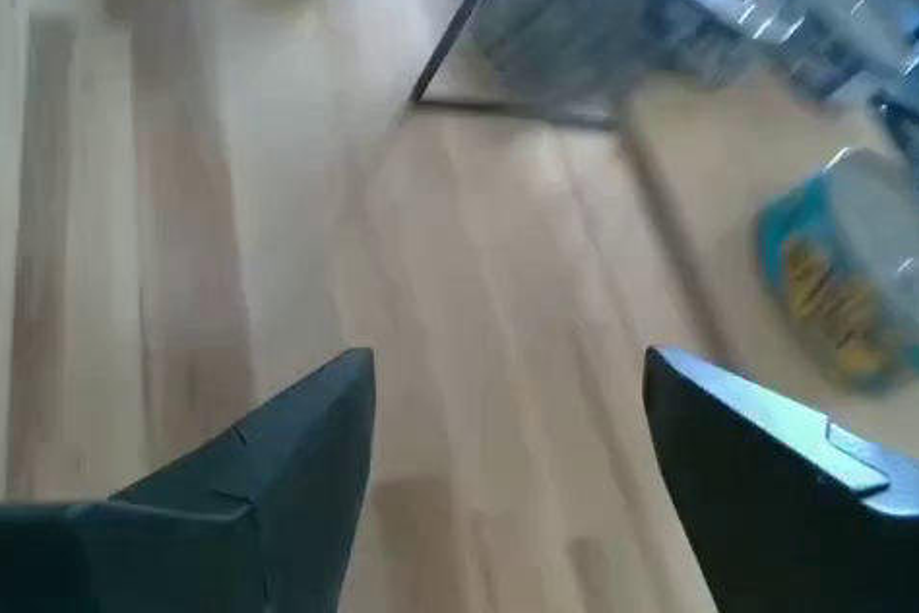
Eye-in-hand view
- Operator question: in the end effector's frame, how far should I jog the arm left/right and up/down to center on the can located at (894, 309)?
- 0.125 meters right; 0.026 meters down
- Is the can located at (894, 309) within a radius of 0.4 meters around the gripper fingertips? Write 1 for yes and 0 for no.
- 1
